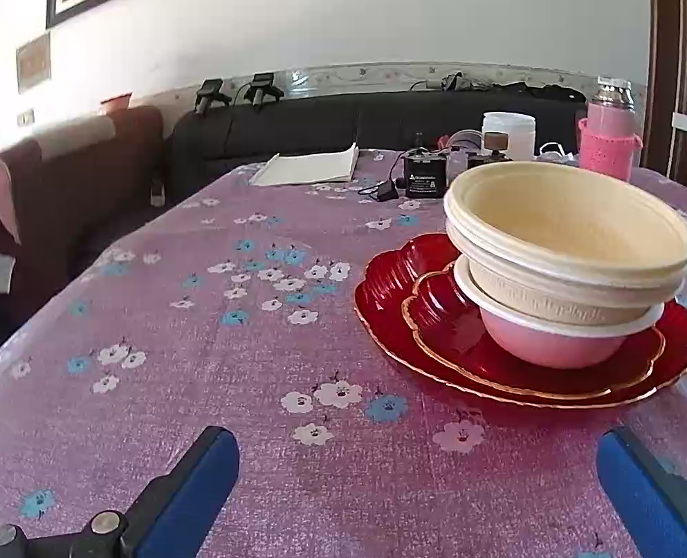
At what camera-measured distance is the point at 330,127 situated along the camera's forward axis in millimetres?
1619

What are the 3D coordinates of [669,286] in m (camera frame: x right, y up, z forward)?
(0.157, -0.001, 0.163)

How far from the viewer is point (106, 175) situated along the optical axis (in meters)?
1.471

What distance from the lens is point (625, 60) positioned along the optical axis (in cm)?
151.4

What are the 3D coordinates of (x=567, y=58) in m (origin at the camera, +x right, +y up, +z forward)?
(0.978, 1.049, 1.571)

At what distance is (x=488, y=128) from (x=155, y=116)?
1731 millimetres

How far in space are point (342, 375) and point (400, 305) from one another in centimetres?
5.5

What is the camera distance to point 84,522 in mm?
157

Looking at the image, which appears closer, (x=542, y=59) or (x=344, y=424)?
(x=344, y=424)

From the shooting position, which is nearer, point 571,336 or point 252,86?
point 571,336

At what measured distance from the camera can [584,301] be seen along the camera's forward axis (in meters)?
0.168

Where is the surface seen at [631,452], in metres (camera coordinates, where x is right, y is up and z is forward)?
(0.065, -0.040, 0.075)

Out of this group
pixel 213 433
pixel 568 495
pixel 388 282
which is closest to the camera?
pixel 213 433

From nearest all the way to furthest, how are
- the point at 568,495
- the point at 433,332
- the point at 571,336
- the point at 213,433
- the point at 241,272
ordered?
the point at 213,433 < the point at 568,495 < the point at 571,336 < the point at 433,332 < the point at 241,272

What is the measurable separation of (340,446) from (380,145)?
151.6 centimetres

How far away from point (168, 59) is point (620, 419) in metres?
2.197

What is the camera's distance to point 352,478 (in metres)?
0.180

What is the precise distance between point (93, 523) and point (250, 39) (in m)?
2.029

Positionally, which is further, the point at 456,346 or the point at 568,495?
the point at 456,346

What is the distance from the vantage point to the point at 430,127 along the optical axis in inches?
61.71

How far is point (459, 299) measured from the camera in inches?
11.16

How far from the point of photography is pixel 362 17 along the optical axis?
162.0cm

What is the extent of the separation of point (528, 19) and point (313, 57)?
3.215ft
